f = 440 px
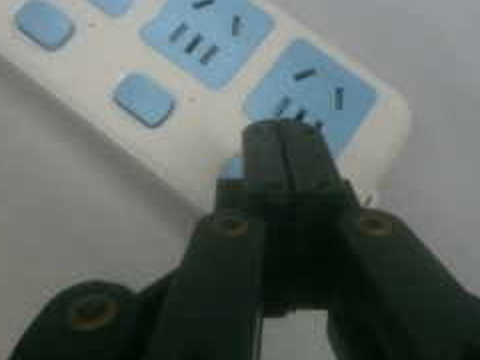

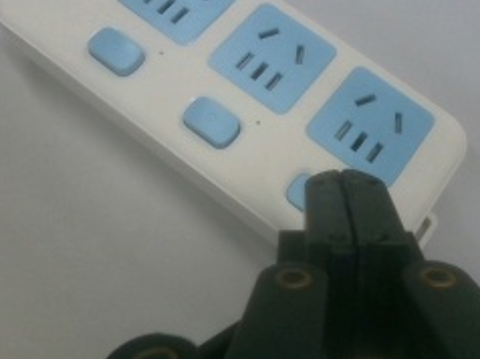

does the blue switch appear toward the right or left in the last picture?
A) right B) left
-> B)
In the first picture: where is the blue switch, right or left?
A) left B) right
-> A)
